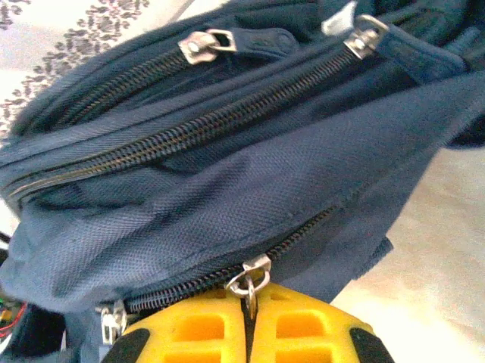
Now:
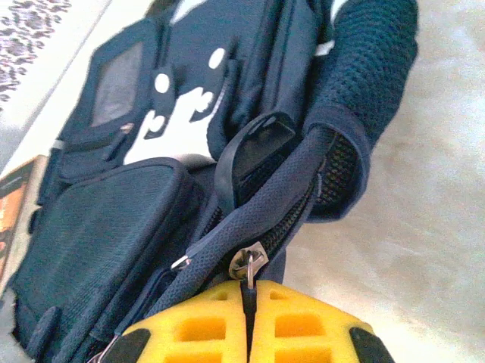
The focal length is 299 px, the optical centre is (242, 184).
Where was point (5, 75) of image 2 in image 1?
[112, 26]
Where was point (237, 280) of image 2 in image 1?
moved
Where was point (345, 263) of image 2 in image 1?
[456, 239]
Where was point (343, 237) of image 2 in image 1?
[456, 216]
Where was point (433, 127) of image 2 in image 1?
out of view
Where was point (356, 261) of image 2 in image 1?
[468, 239]
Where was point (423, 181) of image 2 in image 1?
out of view
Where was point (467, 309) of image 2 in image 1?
out of view
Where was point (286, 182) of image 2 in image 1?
moved
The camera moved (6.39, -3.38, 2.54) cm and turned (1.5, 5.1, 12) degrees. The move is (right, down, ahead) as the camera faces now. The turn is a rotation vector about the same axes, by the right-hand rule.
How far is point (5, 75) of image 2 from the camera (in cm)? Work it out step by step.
In image 1: (112, 26)
Lens distortion: small
Corrected for the turn = (112, 26) rotated by (-1.5, -5.1, -12) degrees = (50, 63)
Disparity in x = 50 - 5 = 45 px
Pixels from centre = 50 - 242 = -192 px
Depth = (focal length * move right - pixels from centre * move ahead) / disparity = (299 * 6.39 - (-192) * 2.54) / 45 = (1910.61 - (-487.68)) / 45 = 2398.29 / 45 = 53.3 cm
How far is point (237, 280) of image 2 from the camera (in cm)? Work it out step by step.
In image 1: it moved, so can't triangulate
Depth ≈ 8.9 cm
